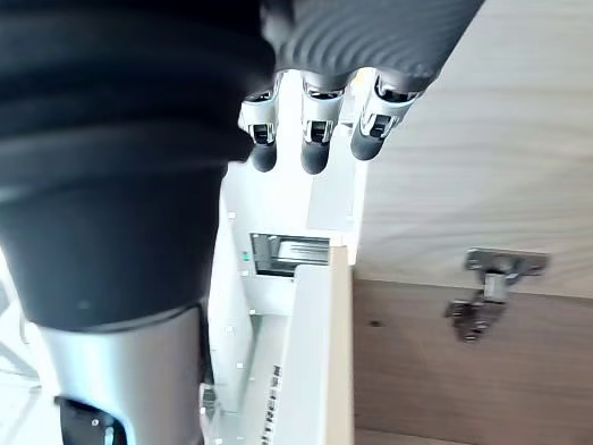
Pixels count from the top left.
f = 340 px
### Who's closer to the camera, pixel (144, 357) or pixel (39, 45)?
Pixel (39, 45)

### camera to pixel (53, 294) distance pls
(Unit: centimetres)
~5.8cm

### Can you tell me which is farther away, pixel (356, 17) or pixel (377, 204)?
Pixel (377, 204)

### For this image, determine the depth of pixel (1, 78). (Unit: centimetres)
~4.5cm

### From the viewpoint of this shot, is pixel (149, 282) under 10cm away?
Yep

### Distance from pixel (356, 17) to pixel (39, 45) (centimetres)?
~6.3cm

